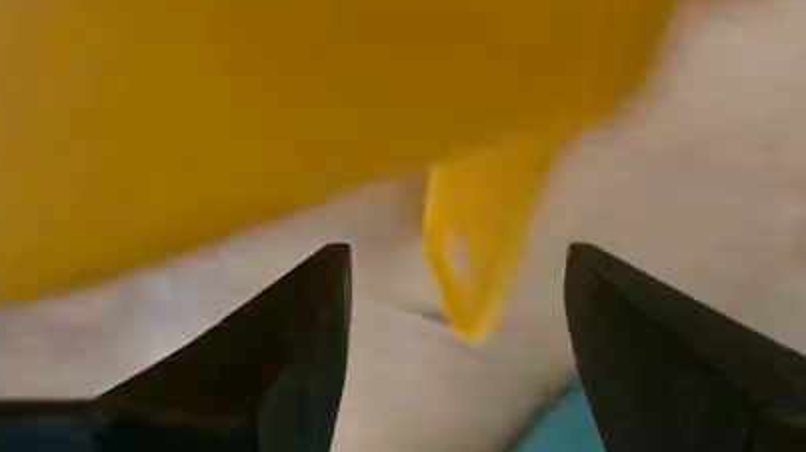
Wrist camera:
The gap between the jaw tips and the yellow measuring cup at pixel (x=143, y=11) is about 6 cm.
